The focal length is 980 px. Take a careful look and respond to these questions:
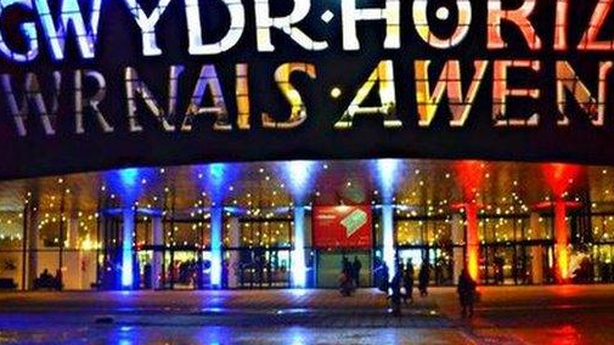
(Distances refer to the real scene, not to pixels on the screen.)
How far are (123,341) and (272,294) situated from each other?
2899 cm

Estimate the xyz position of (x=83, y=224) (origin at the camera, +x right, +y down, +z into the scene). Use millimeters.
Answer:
(-16035, 3711, 71913)

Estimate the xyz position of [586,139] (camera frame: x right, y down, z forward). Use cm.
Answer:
(1378, -165, 4757)

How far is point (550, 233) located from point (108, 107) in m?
34.1

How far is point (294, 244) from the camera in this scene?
63211mm

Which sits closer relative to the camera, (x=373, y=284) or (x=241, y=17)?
(x=241, y=17)

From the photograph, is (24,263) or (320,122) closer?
(320,122)

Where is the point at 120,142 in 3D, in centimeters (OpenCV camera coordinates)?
(-923, -149, 4963)

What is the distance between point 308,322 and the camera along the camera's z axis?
1299 inches

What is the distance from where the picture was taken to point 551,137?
47410 mm

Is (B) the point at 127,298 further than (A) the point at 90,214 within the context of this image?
No

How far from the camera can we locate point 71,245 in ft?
228

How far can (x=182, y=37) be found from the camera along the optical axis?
4635cm

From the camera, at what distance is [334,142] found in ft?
155

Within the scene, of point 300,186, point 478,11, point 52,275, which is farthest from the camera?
point 52,275

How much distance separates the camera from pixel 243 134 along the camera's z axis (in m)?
47.9

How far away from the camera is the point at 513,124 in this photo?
47.0 meters

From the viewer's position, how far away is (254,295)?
52558 millimetres

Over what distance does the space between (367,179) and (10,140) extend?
61.7ft

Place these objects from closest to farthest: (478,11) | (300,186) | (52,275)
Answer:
(478,11) → (300,186) → (52,275)

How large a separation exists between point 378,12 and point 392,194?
1732 centimetres

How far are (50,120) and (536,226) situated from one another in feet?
113

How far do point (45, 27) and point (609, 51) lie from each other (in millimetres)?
27070
